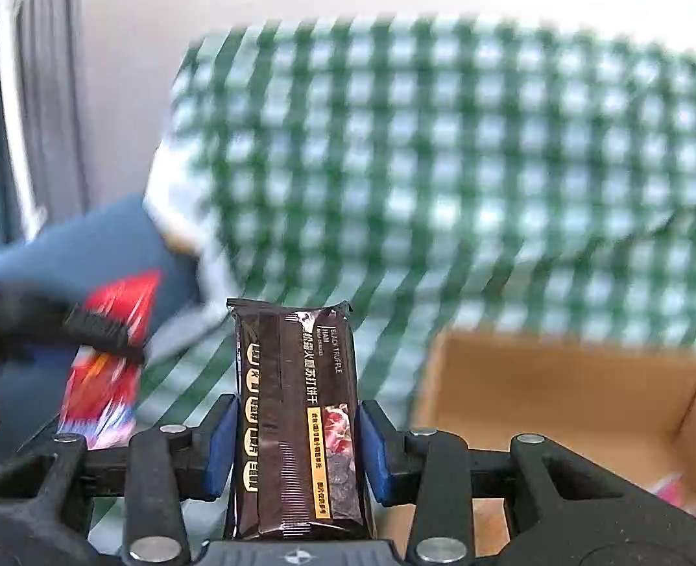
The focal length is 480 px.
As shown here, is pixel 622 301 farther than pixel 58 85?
No

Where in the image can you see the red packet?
(109, 367)

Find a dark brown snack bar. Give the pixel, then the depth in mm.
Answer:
(296, 411), 118 mm

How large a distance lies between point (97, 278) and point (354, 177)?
34.9 cm

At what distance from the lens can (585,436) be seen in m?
0.426

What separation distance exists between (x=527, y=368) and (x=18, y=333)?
0.393 m

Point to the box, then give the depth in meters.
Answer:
[562, 404], 0.419 meters

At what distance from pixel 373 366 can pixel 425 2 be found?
588mm

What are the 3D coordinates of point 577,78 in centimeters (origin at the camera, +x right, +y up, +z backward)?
(32.9, 28.5, -58.6)

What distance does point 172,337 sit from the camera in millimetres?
558

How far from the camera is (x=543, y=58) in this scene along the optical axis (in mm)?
595

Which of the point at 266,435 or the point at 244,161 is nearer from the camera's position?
the point at 266,435

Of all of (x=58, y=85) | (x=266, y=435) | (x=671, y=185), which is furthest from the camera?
(x=58, y=85)

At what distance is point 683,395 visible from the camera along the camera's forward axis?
38.4cm

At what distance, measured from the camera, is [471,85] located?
0.624 metres

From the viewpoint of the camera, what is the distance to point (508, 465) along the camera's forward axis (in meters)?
0.088

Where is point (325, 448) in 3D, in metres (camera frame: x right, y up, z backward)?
(-0.005, -0.039, -0.110)

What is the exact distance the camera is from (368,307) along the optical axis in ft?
2.214

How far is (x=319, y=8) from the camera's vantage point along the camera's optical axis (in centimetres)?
75.1

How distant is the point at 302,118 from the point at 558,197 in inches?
14.55
